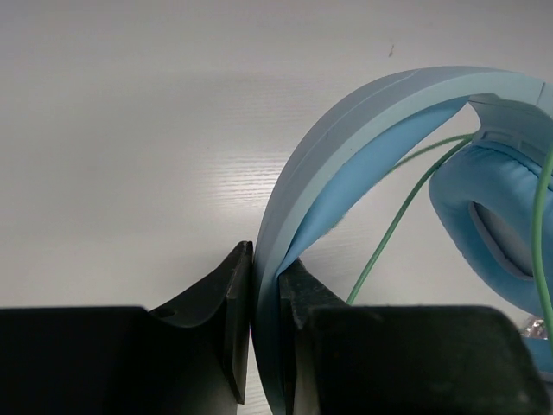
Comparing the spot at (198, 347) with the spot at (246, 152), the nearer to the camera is the spot at (198, 347).
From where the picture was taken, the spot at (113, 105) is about 33.8 centimeters away.
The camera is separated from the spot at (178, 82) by 35.7 centimeters.
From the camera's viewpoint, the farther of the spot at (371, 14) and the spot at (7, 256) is the spot at (371, 14).
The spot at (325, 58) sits 40.4 centimeters from the camera.
